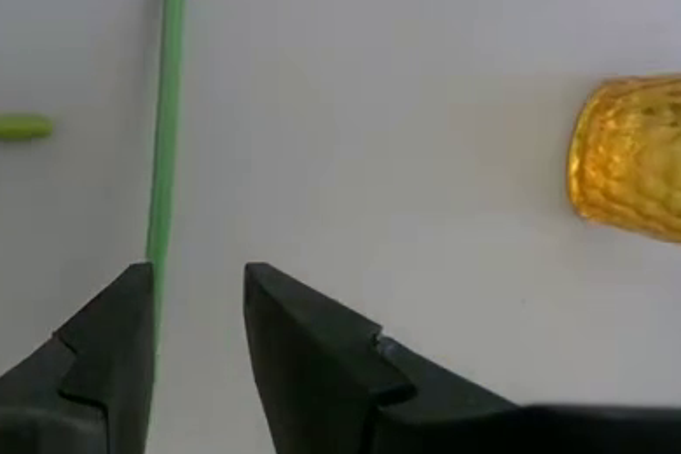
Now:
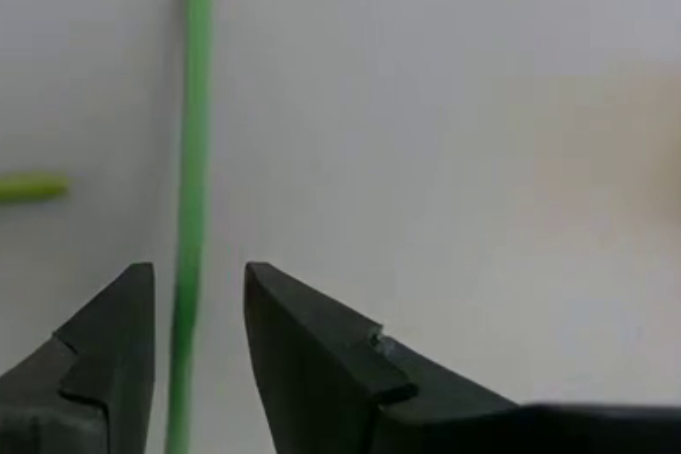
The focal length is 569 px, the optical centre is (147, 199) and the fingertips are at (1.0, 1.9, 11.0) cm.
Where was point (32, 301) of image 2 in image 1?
[14, 236]
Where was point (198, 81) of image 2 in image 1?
[172, 52]
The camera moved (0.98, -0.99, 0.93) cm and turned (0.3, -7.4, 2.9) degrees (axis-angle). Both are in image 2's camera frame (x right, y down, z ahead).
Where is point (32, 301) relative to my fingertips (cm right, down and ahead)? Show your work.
In image 1: (14, 236)
Lens distortion: small
Corrected for the turn = (14, 236) rotated by (-0.3, 7.4, -2.9) degrees = (92, 243)
Disparity in x = 92 - 32 = 60 px
Pixels from centre = 92 - 147 = -55 px
Depth = (focal length · move right - pixels from centre · move ahead) / disparity = (569 · 0.98 - (-55) · 0.93) / 60 = (557.62 - (-51.15)) / 60 = 608.77 / 60 = 10.1 cm
Right of the camera = (x - centre x) · depth / focal length = (32 - 147) · 10.1 / 569 = -2.0 cm
Down from the camera = (y - centre y) · depth / focal length = (301 - 199) · 10.1 / 569 = 1.8 cm
From the fingertips = (right, down, depth) - fingertips = (-2.0, 1.8, 10.1) - (1.0, 1.9, 11.0) = (-3.0, -0.1, -0.9) cm
Between the fingers? maybe
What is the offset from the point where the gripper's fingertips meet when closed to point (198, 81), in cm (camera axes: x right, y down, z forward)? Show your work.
In image 1: (172, 52)
Lens distortion: small
Corrected for the turn = (172, 52) rotated by (-0.3, 7.4, -2.9) degrees = (239, 50)
Disparity in x = 239 - 198 = 41 px
Pixels from centre = 239 - 147 = 92 px
Depth = (focal length · move right - pixels from centre · move ahead) / disparity = (569 · 0.98 - 92 · 0.93) / 41 = (557.62 - 85.56) / 41 = 472.06 / 41 = 11.5 cm
Right of the camera = (x - centre x) · depth / focal length = (198 - 147) · 11.5 / 569 = 1.0 cm
Down from the camera = (y - centre y) · depth / focal length = (81 - 199) · 11.5 / 569 = -2.4 cm
From the fingertips = (right, down, depth) - fingertips = (1.0, -2.4, 11.5) - (1.0, 1.9, 11.0) = (0.0, -4.3, 0.5) cm
Between the fingers? no
